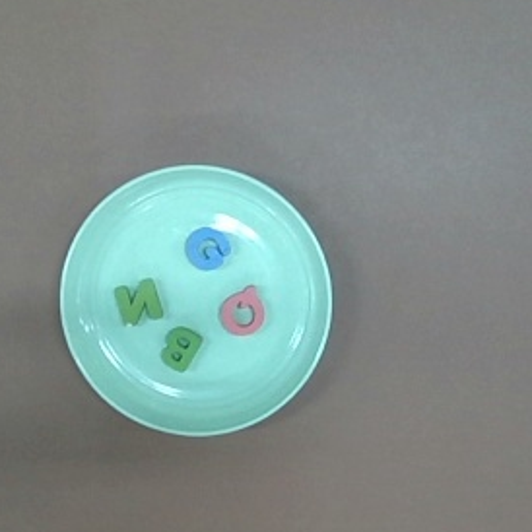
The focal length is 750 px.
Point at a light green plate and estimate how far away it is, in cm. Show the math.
Pixel: (197, 354)
Edge pixels: (61, 300), (331, 300)
Apparent span = 331 - 61 = 270 px
Actual span ~ 19.8 cm
Depth = focal length * actual span / apparent span = 750 * 19.8 / 270 = 55.0 cm
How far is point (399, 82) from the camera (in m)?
0.544
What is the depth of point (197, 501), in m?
0.599
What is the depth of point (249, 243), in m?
0.561
